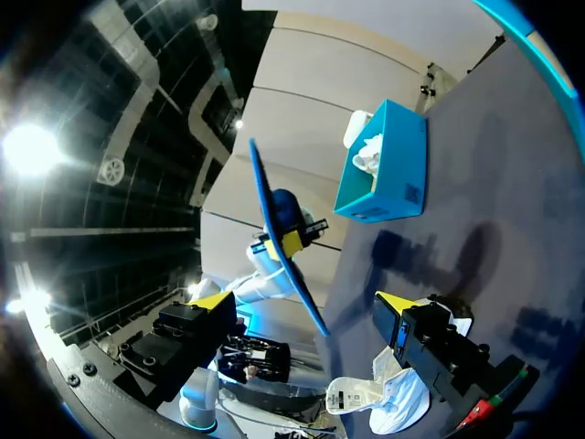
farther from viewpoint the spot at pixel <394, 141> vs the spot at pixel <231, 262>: The spot at pixel <231, 262>.
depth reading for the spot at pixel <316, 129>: 1.82 m.
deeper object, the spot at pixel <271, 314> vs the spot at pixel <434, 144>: The spot at pixel <271, 314>.
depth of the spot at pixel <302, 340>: 1.98 m.
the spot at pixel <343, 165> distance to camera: 1.93 m.
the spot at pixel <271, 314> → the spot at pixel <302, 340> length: 0.49 m.
